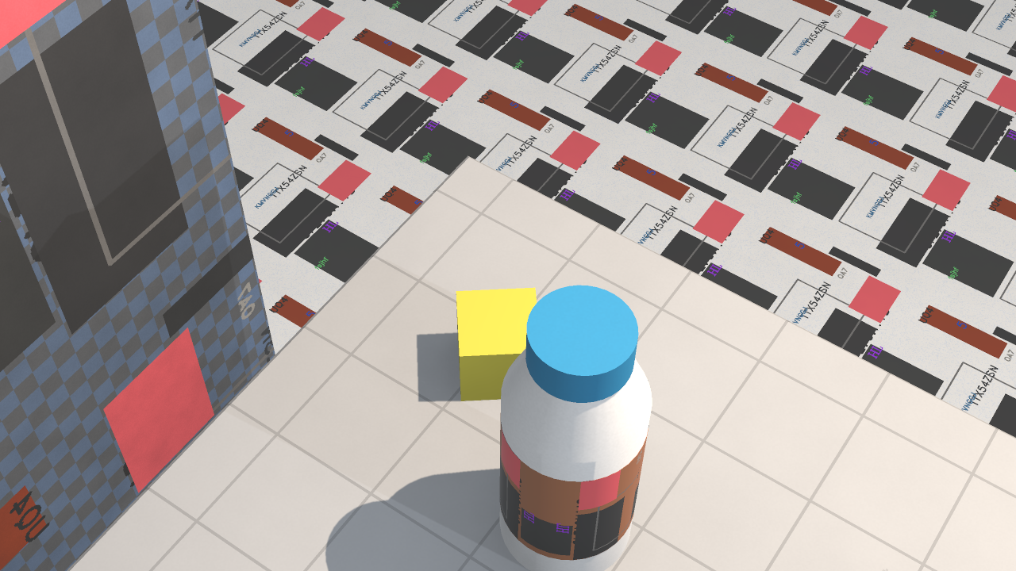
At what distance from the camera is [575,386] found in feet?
1.178

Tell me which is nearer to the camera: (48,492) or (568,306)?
(568,306)

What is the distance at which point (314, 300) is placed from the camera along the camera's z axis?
1.660m

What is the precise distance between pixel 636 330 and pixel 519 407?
1.62 inches

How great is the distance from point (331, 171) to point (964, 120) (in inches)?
33.97

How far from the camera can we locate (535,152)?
1.814 meters

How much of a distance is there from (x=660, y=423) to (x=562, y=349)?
0.123 metres

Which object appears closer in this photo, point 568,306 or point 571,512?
point 568,306

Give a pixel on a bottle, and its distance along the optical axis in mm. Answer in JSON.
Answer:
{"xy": [573, 433], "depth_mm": 372}

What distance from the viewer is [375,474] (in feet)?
1.507

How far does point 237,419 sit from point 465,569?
0.322 feet

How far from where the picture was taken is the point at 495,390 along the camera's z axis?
0.474m

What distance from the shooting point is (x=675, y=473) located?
1.511 feet

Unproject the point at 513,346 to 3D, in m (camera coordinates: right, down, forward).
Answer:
(0.002, 0.021, 0.458)

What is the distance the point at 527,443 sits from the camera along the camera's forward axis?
38.0 cm

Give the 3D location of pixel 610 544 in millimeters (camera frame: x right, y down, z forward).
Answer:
(32, 81, 425)

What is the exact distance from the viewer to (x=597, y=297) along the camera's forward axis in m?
0.371

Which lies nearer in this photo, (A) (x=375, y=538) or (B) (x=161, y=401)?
(A) (x=375, y=538)
